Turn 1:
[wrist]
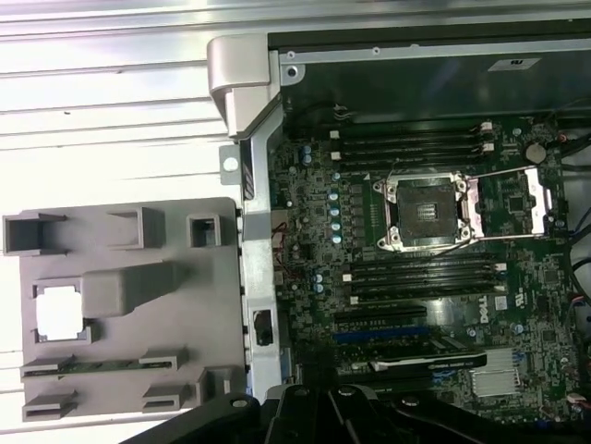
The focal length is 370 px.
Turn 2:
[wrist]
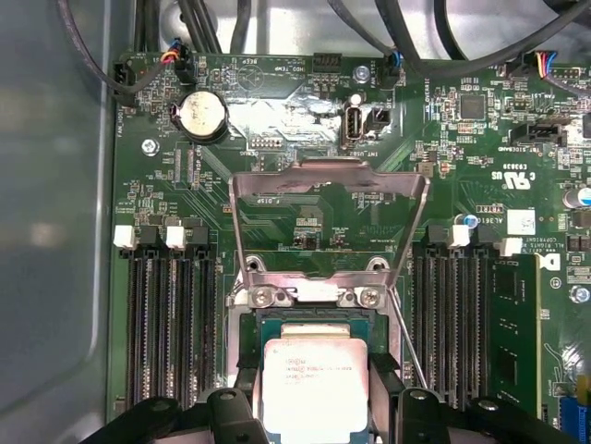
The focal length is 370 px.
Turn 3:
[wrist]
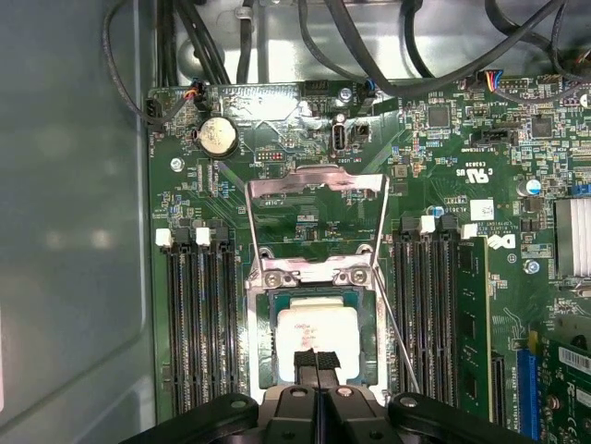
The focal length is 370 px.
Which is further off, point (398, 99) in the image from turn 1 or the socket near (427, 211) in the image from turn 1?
the socket near (427, 211) in the image from turn 1
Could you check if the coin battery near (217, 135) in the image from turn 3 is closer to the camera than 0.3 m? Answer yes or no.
yes
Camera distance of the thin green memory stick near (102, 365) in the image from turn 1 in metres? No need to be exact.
around 0.35 m
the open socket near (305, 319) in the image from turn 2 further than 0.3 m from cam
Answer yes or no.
no
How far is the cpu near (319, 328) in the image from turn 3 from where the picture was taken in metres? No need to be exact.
around 0.19 m
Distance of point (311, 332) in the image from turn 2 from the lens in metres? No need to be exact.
around 0.15 m
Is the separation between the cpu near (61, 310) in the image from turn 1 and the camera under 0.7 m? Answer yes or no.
yes
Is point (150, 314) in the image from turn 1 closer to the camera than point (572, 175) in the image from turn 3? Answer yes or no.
no
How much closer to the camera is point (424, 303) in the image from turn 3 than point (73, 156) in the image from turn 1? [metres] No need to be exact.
0.17 m
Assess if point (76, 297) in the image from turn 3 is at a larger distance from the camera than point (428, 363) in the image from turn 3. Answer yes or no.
no
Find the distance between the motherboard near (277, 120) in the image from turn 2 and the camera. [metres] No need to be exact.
around 0.17 m
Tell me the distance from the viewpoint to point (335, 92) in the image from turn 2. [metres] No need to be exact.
around 0.17 m
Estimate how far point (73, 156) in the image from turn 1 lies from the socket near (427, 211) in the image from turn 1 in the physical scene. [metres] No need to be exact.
around 0.36 m
